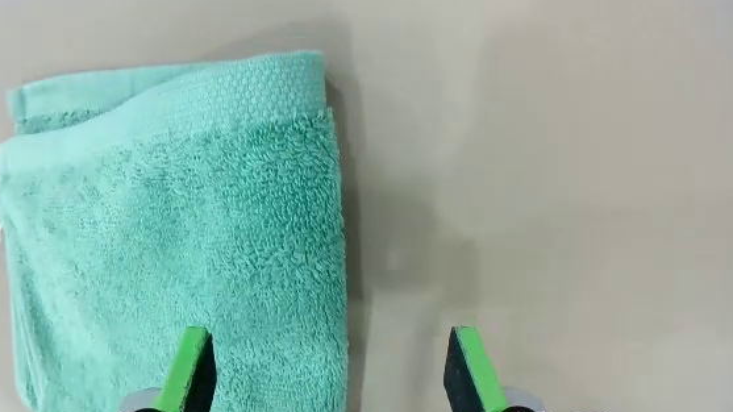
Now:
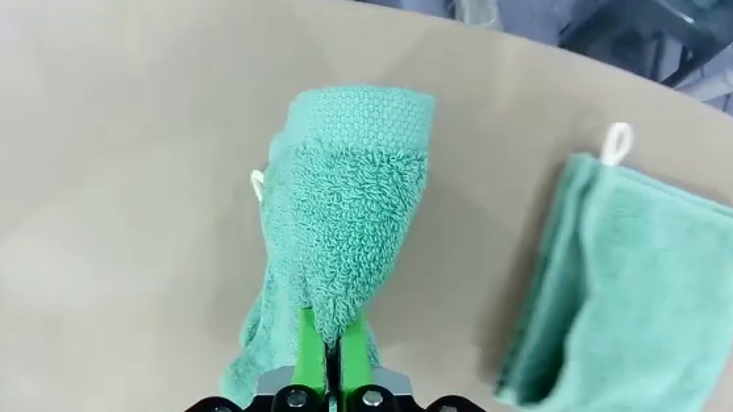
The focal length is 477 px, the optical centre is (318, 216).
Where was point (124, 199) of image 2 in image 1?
hidden
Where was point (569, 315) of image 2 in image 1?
out of view
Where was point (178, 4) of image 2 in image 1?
out of view
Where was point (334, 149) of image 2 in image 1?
moved
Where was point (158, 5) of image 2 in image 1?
out of view
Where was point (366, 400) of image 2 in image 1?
on the gripper
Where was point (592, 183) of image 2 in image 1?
out of view
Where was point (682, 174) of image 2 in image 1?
out of view
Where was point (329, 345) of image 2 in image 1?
moved
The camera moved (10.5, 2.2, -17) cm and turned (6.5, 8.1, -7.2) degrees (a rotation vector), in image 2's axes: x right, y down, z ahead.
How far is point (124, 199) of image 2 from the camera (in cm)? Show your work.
In image 1: hidden, so can't triangulate
Depth ≈ 33.9 cm
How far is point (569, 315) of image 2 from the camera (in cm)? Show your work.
In image 1: out of view, so can't triangulate
Depth ≈ 26.4 cm
